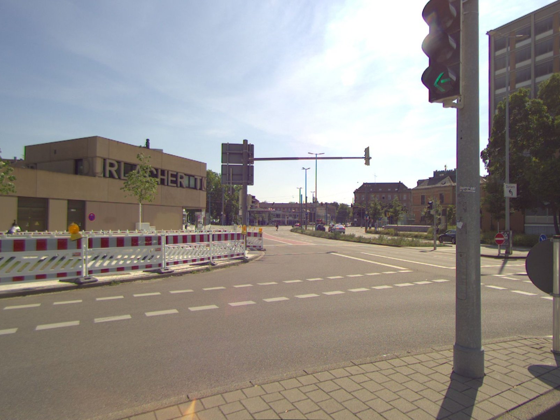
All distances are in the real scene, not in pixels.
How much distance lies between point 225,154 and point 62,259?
9807mm

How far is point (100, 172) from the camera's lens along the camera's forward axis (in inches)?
1039

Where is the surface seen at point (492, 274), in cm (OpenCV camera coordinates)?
(617, 180, 983)

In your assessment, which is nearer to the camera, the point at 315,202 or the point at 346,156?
the point at 346,156

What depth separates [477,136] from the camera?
2.90m

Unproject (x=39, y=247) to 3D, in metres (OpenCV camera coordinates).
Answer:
(-5.37, 0.82, 7.82)

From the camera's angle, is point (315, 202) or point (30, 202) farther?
point (315, 202)

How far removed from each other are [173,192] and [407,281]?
28153 mm

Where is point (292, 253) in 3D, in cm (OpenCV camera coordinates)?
(59, 201, 1664)

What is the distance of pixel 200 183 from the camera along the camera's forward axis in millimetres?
36766

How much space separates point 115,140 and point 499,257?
27078 mm

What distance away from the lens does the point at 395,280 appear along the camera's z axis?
8.74 metres

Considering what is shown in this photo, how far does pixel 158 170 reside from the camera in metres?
31.4

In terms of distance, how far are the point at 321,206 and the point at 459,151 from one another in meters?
73.5

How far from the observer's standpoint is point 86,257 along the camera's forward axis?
1467 centimetres

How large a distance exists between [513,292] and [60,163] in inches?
1198

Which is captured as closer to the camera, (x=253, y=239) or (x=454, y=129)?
(x=454, y=129)

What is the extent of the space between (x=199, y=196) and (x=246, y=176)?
17.2 metres

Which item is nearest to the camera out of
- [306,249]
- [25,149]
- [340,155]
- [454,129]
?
[454,129]

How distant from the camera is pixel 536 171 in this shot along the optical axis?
32.9 metres

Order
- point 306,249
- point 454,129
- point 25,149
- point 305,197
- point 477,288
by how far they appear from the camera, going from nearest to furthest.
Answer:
1. point 454,129
2. point 477,288
3. point 306,249
4. point 25,149
5. point 305,197

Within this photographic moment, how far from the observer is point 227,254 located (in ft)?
42.9

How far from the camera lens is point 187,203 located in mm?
34911
